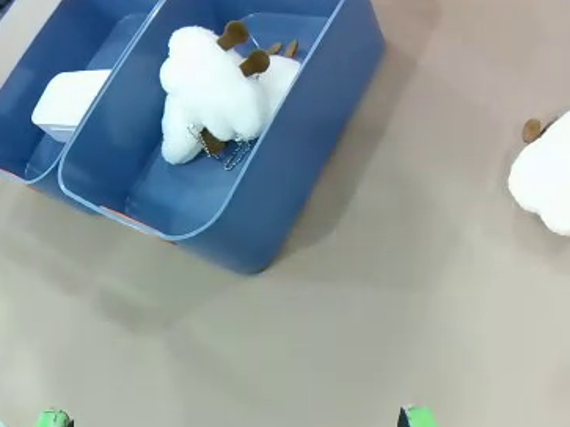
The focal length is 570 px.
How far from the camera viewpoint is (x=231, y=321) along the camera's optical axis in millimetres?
446

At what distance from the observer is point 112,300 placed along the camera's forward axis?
0.512m

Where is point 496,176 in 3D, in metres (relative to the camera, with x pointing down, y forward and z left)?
(-0.030, 0.406, -0.158)

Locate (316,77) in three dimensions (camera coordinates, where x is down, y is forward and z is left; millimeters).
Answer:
(-100, 415, -24)

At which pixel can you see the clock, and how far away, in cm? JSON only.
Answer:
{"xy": [71, 99], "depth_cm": 57.6}

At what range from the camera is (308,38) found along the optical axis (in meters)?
0.536

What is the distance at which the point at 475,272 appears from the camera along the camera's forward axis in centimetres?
38.2

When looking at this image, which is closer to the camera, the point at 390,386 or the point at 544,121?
the point at 390,386

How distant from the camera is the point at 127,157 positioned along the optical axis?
0.533 metres

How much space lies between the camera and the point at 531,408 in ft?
1.063

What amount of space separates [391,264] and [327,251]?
2.09 inches

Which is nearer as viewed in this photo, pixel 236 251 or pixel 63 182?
pixel 236 251

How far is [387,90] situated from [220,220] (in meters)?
0.202

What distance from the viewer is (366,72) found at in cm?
47.9

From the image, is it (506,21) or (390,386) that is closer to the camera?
(390,386)

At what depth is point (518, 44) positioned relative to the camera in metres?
0.446

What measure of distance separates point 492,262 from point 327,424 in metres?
0.160

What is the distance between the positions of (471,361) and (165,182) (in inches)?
12.77
